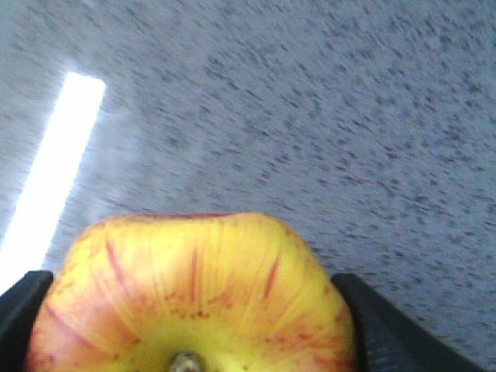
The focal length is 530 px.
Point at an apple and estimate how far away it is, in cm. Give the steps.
Pixel: (191, 334)
Edge pixels: (32, 332), (353, 332)
Apparent span = 353 - 32 = 321 px
Physical span ≈ 6.1 cm
Depth = focal length * physical span / apparent span = 530 * 6.1 / 321 = 10.1 cm
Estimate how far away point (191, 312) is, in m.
0.10
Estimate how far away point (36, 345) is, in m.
0.10
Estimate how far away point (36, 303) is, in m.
0.10
